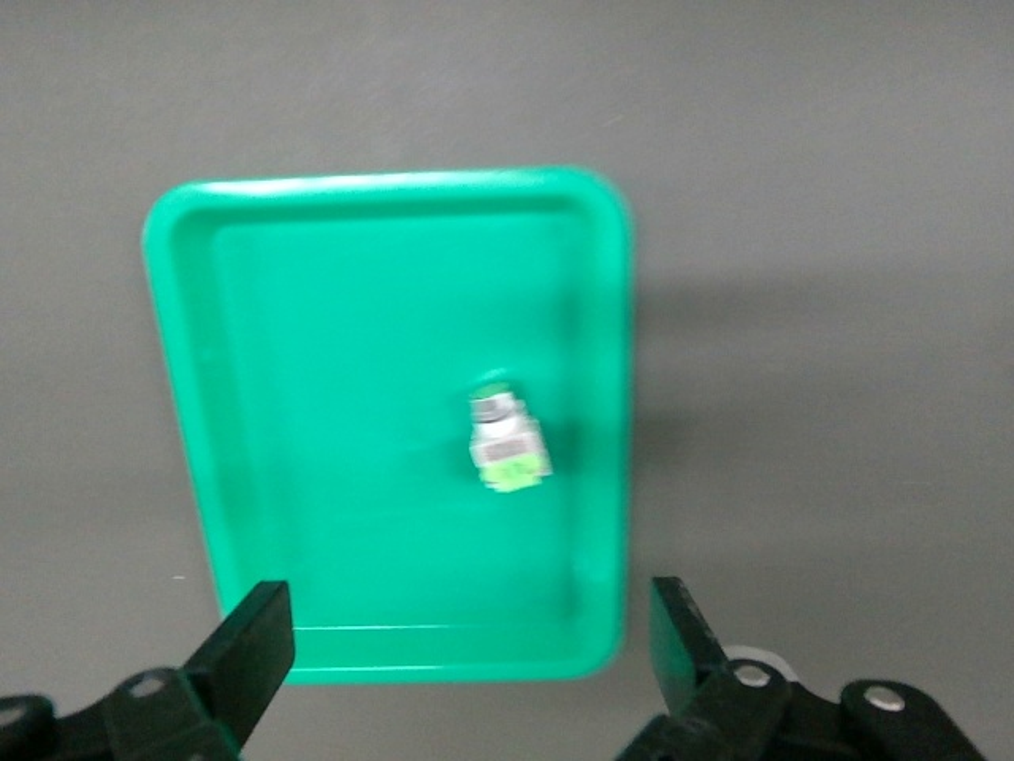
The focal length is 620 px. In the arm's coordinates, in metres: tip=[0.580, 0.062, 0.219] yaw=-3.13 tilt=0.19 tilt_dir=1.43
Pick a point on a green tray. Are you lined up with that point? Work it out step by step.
Green tray: pixel (336, 309)
Spot straight below the gripper: (504, 395)
Error right in the image ≈ -0.100 m
Error up in the image ≈ 0.050 m
Image right, in the arm's axes = (cos(yaw), sin(yaw)) = (cos(-3.13), sin(-3.13)) = (-1.000, -0.012)
Image up, in the arm's axes = (-sin(yaw), cos(yaw)) = (0.012, -1.000)
Move = error right · image right + error up · image up = -0.100 · (-1.000, -0.012) + 0.050 · (0.012, -1.000) = (0.101, -0.049) m
Goal = tip + move = (0.580, 0.062) + (0.101, -0.049) = (0.681, 0.013) m
Distance to move = √(0.101² + (-0.049)²) = 0.112 m
Lined up (within 0.02 m)? 0.112 ≥ 0.02, so no
